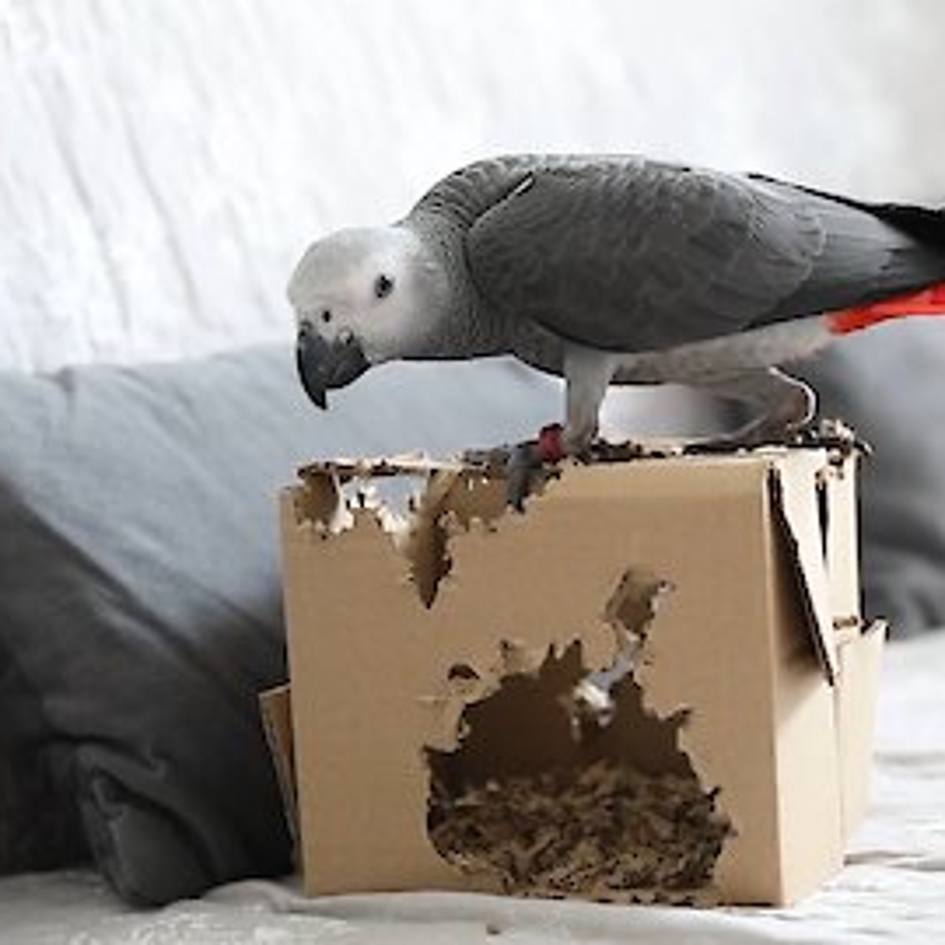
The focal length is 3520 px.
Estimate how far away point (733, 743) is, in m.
1.429
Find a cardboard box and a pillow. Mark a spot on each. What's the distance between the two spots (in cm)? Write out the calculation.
Cardboard box: at (579, 680), depth ≈ 155.6 cm
Pillow: at (124, 561), depth ≈ 153.4 cm
Offset across the image ≈ 20.6 cm
Depth offset = 155.6 - 153.4 = 2.2 cm
Total distance = √(offset across the image² + depth offset²) = √(20.6² + 2.2²) = 20.7 cm
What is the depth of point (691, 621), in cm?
142.9
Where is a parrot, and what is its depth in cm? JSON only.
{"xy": [631, 281], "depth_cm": 145.8}
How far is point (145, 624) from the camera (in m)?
1.524
